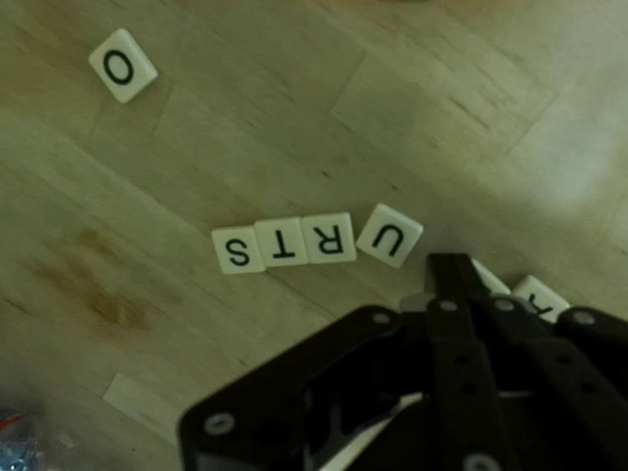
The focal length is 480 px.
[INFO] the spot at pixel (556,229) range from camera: 15.5 cm
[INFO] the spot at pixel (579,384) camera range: 8.5 cm
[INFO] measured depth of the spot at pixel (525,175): 15.2 cm
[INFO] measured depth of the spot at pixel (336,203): 17.5 cm
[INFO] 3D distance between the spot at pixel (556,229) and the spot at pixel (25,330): 24.4 cm
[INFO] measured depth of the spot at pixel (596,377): 8.7 cm
